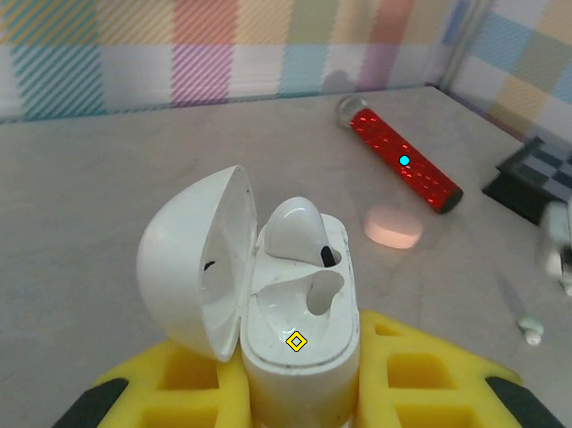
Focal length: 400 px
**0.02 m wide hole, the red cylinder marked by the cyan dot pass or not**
no

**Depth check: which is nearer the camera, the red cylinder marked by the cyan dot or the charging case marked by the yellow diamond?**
the charging case

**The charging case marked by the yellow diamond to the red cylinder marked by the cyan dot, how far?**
about 0.470 m

